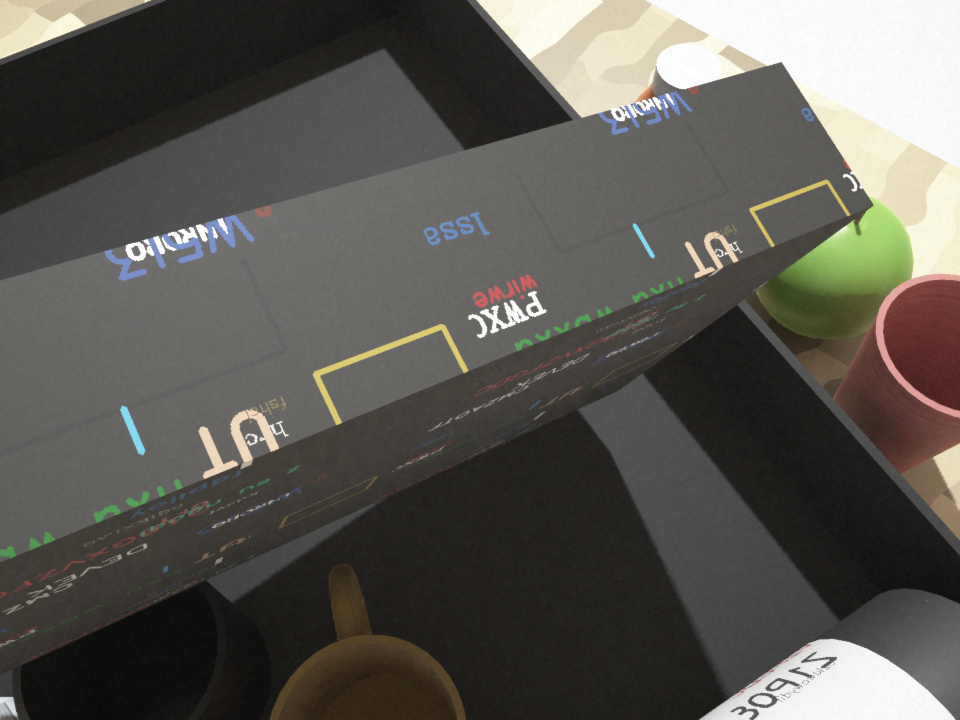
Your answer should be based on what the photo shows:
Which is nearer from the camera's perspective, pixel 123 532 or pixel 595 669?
pixel 123 532

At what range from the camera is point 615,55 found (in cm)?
56.8

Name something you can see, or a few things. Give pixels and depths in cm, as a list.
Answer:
- mug (366, 671): 36.9 cm

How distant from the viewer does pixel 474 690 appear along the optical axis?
38.4 centimetres

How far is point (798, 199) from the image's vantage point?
256mm

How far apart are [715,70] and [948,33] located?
5.458ft

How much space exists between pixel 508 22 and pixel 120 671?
1.471ft

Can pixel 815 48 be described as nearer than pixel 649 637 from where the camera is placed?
No

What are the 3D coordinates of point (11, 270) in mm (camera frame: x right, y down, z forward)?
(-261, -50, 487)

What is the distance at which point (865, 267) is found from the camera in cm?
41.1

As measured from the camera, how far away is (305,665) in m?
0.314

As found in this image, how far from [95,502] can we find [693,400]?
336 mm

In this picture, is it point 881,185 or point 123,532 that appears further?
point 881,185

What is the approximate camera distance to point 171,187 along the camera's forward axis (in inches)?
20.24

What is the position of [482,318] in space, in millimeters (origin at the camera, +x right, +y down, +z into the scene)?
(1, -10, 208)

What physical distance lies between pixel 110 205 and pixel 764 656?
1.391 feet

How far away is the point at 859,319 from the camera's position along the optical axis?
0.424 meters

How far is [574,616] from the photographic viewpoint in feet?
1.309
